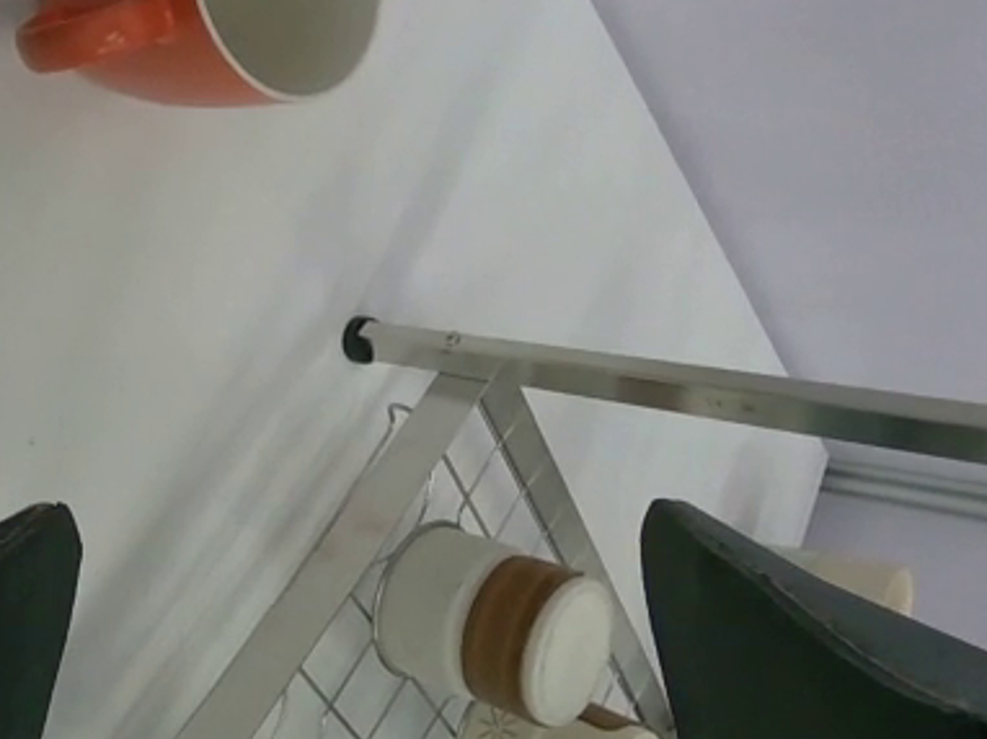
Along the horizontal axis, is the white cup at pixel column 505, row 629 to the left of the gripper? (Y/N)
N

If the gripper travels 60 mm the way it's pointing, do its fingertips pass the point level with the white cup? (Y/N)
N

